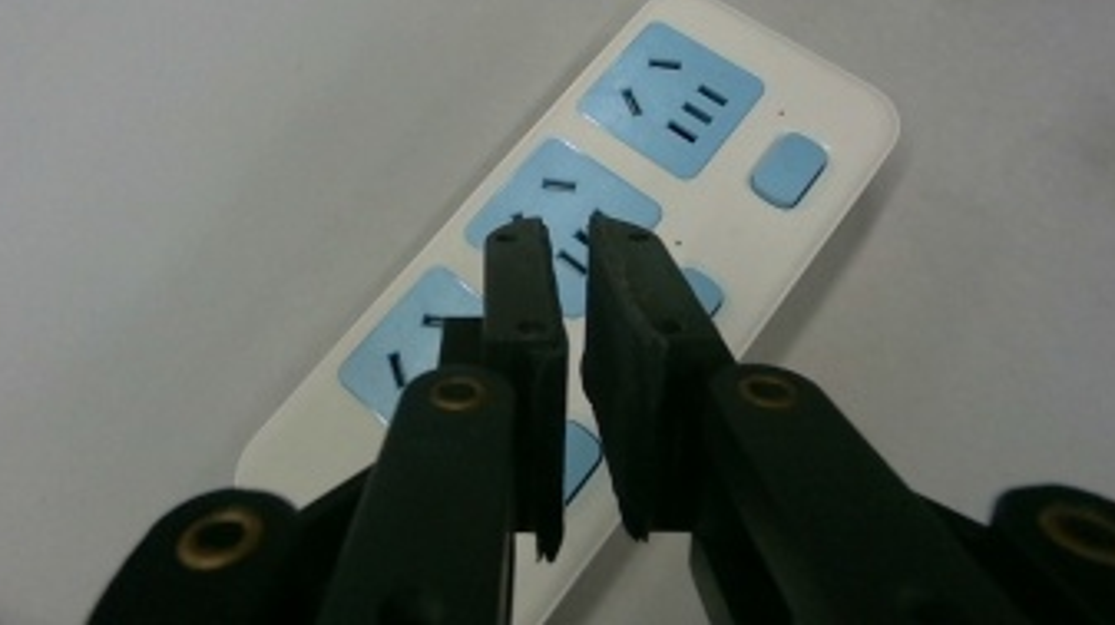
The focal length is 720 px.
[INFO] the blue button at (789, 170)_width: 1.2 centimetres.
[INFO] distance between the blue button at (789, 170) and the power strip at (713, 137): 1.9 centimetres.
